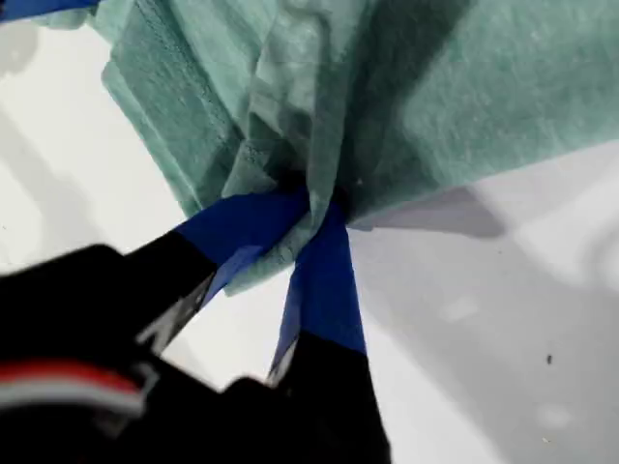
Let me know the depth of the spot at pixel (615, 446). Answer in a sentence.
The estimated depth of the spot at pixel (615, 446) from the camera is 13.4 cm.
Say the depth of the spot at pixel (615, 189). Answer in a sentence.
From where the picture was taken, the spot at pixel (615, 189) is about 10.7 cm away.
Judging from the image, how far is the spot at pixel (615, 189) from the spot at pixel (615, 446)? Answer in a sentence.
The distance of the spot at pixel (615, 189) from the spot at pixel (615, 446) is about 7.7 cm.
